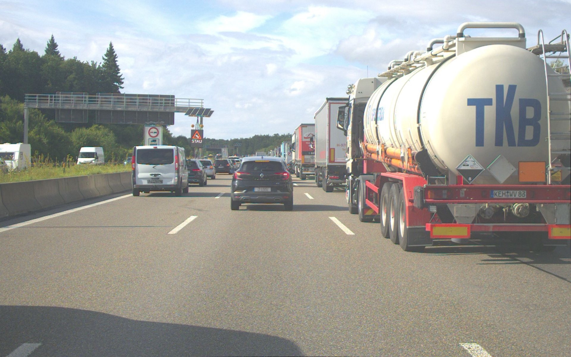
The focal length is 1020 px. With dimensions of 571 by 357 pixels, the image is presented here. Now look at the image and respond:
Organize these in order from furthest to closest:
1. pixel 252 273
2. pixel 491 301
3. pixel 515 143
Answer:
pixel 515 143 → pixel 252 273 → pixel 491 301

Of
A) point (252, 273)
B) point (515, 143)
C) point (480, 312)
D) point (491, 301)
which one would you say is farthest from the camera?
point (515, 143)

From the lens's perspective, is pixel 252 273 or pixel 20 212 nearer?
pixel 252 273

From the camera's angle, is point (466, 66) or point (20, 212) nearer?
point (466, 66)

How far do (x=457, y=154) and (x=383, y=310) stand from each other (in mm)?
5067

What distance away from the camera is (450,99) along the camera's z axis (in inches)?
578

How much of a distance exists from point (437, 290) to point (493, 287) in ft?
2.80

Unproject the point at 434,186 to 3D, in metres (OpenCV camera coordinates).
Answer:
(2.37, 0.19, 16.04)

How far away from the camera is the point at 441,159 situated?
1566 cm

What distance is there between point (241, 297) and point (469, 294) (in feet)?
8.57

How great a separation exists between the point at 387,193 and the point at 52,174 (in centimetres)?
1782

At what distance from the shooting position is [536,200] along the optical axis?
568 inches

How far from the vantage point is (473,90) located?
14566 mm

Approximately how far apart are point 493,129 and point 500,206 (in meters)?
1.10

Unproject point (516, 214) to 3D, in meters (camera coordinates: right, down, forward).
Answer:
(3.87, 0.66, 16.98)

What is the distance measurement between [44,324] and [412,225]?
8590mm

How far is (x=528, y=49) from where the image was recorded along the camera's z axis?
1473 cm

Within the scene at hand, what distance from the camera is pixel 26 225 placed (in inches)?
884

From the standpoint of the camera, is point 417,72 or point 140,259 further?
point 417,72

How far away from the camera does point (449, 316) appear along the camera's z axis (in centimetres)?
982

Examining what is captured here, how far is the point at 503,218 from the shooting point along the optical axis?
16.4m

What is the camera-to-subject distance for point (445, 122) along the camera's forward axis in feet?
48.2

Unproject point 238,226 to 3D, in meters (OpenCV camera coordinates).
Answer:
(-0.98, 1.12, 22.34)
